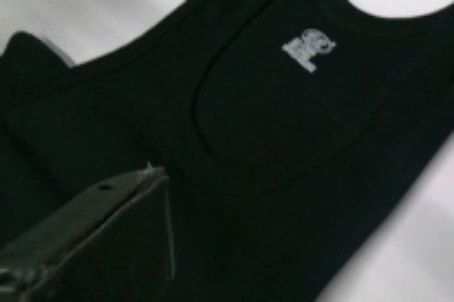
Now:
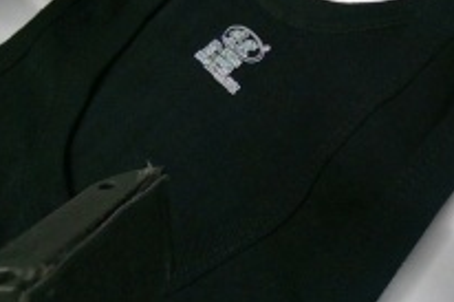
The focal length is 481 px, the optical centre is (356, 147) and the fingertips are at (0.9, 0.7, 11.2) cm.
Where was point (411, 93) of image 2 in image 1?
[429, 73]
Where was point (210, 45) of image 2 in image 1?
[293, 40]
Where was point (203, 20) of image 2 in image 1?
[288, 24]
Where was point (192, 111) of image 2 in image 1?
[281, 83]
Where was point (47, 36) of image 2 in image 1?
[172, 33]
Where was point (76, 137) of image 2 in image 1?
[198, 99]
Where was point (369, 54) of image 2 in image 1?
[402, 48]
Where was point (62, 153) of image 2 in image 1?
[189, 109]
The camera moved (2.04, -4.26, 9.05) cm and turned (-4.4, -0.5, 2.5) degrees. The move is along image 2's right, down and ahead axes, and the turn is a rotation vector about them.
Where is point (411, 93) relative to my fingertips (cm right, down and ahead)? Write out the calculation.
Match in image 1: (429, 73)
Lens distortion: small
With the camera's turn undone = (429, 73) rotated by (4.4, 0.5, -2.5) degrees = (430, 31)
Disparity in y = 31 - 93 = -62 px
Pixels from centre = 31 - 147 = -116 px
Depth = (focal length * move down - pixels from centre * move ahead) / disparity = (481 * (-4.26) - (-116) * 9.05) / (-62) = (-2049.06 - (-1049.8)) / (-62) = -999.26 / (-62) = 16.1 cm
Right of the camera = (x - centre x) * depth / focal length = (411 - 356) * 16.1 / 481 = 1.8 cm
Down from the camera = (y - centre y) * depth / focal length = (93 - 147) * 16.1 / 481 = -1.8 cm
From the fingertips = (right, down, depth) - fingertips = (1.8, -1.8, 16.1) - (0.9, 0.7, 11.2) = (0.9, -2.5, 4.9) cm
Is that point where the fingertips would close? no
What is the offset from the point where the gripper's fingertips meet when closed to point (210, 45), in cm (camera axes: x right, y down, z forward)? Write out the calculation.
Match in image 1: (293, 40)
Lens distortion: small
With the camera's turn undone = (293, 40) rotated by (4.4, 0.5, -2.5) degrees = (291, 3)
Disparity in x = 291 - 210 = 81 px
Pixels from centre = 291 - 356 = -65 px
Depth = (focal length * move right - pixels from centre * move ahead) / disparity = (481 * 2.04 - (-65) * 9.05) / 81 = (981.24 - (-588.25)) / 81 = 1569.49 / 81 = 19.4 cm
Right of the camera = (x - centre x) * depth / focal length = (210 - 356) * 19.4 / 481 = -5.9 cm
Down from the camera = (y - centre y) * depth / focal length = (45 - 147) * 19.4 / 481 = -4.1 cm
From the fingertips = (right, down, depth) - fingertips = (-5.9, -4.1, 19.4) - (0.9, 0.7, 11.2) = (-6.8, -4.8, 8.2) cm
Is that point where the fingertips would close? no
